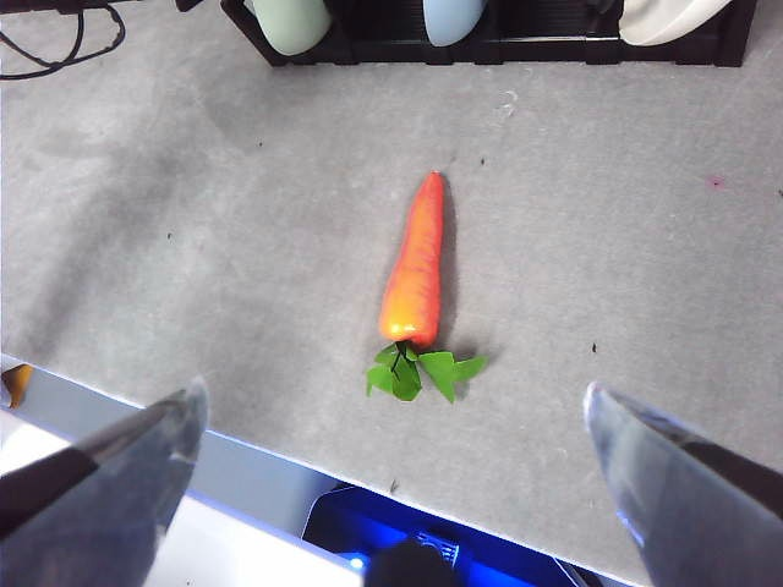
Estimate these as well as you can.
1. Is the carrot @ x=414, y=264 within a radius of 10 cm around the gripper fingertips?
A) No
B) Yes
A
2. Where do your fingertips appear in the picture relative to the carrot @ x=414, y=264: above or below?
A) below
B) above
A
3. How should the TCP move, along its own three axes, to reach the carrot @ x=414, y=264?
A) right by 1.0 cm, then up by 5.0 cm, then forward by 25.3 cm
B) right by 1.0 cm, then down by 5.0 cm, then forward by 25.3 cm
B
